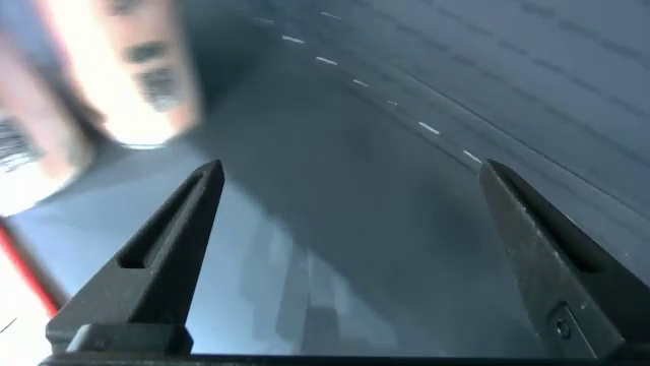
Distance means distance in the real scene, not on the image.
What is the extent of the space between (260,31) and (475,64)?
0.236 m

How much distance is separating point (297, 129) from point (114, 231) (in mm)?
174

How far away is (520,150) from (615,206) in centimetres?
8.1

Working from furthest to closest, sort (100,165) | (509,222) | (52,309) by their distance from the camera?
(100,165) > (52,309) > (509,222)

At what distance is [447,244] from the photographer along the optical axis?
0.909ft

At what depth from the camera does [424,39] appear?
269 millimetres

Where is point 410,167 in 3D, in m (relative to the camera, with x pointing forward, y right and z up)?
(0.308, 0.079, 0.014)

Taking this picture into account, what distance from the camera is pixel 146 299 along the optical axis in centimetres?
7.0

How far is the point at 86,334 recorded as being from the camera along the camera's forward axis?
60 mm

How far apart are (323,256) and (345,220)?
1.45 inches

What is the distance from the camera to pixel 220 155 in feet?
0.977

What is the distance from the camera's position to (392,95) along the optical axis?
1.053 feet

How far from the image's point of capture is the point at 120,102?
0.251m

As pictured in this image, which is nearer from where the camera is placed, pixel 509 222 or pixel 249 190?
pixel 509 222

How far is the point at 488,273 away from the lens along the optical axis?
265mm

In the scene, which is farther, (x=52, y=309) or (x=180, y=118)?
(x=180, y=118)

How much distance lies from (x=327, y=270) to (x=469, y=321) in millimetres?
113

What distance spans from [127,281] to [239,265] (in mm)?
190

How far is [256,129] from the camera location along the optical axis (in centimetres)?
31.4

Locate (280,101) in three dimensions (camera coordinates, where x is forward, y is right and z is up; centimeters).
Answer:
(33.1, -4.4, 8.0)

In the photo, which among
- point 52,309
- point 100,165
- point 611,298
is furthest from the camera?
point 100,165

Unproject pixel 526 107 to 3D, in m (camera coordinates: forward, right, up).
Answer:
(0.255, 0.156, 0.058)

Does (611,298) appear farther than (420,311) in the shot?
No
